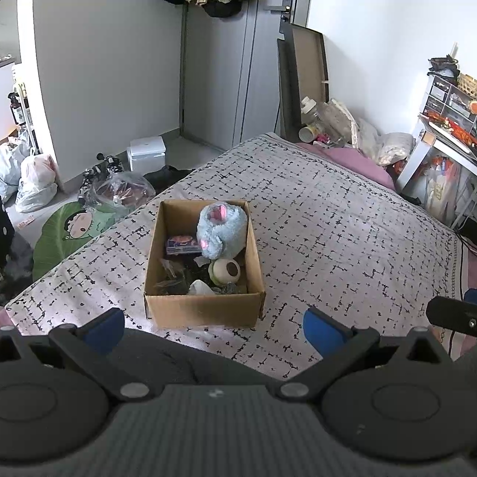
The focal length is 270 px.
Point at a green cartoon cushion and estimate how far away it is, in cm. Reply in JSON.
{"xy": [71, 235], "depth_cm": 111.4}
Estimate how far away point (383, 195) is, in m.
0.665
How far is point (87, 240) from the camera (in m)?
1.101
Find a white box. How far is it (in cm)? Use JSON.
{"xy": [147, 154], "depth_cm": 137.4}
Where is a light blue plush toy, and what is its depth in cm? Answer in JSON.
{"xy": [222, 229], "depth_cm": 41.7}
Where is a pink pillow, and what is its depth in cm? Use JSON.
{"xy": [346, 161], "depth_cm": 79.7}
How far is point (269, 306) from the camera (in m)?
0.429
